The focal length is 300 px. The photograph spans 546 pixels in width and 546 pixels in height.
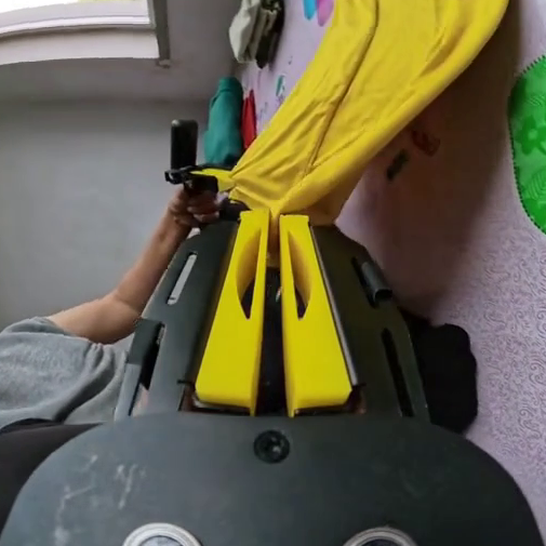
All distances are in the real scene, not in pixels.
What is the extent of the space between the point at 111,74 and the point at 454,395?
2.095 m

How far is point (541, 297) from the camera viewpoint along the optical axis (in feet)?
0.569

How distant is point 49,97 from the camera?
1557 mm

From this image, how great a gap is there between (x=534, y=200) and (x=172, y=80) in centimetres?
201.5

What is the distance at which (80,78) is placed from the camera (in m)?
1.402

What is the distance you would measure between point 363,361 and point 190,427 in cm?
4.1

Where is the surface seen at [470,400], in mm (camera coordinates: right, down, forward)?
(173, 122, 231)

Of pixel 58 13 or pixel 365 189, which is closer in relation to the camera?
pixel 365 189

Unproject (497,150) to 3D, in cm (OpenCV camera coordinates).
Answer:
(18.3, -8.9, 19.0)

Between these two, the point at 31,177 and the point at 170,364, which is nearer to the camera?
the point at 170,364

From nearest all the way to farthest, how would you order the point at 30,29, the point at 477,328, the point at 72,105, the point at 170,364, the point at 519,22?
the point at 170,364 < the point at 519,22 < the point at 477,328 < the point at 30,29 < the point at 72,105

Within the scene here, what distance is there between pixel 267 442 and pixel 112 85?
7.231 feet

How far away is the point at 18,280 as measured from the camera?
1759mm

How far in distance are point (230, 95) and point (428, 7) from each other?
0.971 meters

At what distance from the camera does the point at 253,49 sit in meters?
0.754

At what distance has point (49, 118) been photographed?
5.256 feet

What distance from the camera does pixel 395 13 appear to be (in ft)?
0.815

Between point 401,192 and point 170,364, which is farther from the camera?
point 401,192

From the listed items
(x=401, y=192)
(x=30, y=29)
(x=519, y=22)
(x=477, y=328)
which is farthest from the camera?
(x=30, y=29)

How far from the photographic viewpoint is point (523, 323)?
0.189 m

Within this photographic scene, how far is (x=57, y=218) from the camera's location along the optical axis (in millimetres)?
1781

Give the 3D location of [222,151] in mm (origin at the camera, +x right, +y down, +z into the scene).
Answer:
(-180, -417, 991)

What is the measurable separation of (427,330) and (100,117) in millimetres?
2281
